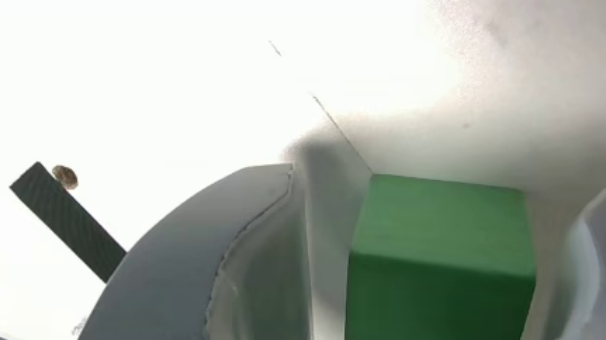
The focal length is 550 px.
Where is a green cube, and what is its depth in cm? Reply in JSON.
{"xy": [442, 257], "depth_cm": 11.8}
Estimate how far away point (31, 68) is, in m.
0.164
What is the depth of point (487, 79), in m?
0.133
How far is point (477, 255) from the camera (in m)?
0.119
